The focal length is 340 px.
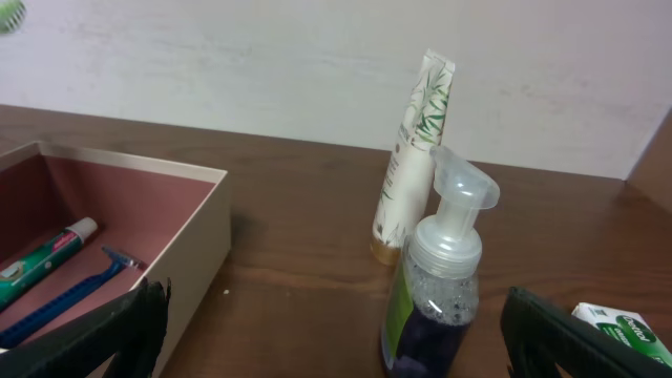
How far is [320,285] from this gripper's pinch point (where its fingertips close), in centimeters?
23.8

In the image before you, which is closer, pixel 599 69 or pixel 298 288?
pixel 298 288

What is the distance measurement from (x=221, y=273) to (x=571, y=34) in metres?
0.58

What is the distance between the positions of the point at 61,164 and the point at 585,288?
0.55 metres

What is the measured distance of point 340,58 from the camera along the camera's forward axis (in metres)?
0.53

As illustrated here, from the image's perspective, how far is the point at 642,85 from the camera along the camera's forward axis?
0.54 meters

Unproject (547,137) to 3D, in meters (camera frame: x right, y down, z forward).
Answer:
(0.373, -0.088, 0.588)

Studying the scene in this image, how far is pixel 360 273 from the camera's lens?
344 mm

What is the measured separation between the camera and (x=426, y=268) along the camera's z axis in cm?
19.5

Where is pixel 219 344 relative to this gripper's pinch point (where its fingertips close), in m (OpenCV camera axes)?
(-0.087, 0.087, 0.167)

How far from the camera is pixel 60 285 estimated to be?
29.0 centimetres

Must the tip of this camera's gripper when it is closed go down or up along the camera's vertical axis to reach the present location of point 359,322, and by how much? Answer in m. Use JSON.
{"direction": "down", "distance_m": 0.082}

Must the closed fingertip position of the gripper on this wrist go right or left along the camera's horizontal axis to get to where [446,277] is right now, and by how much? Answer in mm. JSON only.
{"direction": "right", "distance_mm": 64}

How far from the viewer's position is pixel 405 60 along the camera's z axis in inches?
20.89

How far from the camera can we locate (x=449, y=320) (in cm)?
18.8

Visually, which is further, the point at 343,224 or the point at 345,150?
the point at 345,150

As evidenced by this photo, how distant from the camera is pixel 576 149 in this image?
0.60 m

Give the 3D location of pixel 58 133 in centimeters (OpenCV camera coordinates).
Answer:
(-43.2, -8.4, 53.0)

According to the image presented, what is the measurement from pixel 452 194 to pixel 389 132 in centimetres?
42.6

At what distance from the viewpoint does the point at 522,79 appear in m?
0.54

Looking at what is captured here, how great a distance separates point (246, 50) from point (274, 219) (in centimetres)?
29.0

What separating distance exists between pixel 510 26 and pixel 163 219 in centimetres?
53.7

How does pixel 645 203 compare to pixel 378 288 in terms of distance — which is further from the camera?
pixel 645 203

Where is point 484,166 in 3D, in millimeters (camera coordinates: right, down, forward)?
(270, -37, 605)

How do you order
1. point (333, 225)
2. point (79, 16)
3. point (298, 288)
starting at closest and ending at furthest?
point (298, 288) < point (333, 225) < point (79, 16)

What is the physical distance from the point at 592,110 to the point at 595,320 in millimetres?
422

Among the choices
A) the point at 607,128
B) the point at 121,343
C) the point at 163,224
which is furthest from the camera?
the point at 607,128
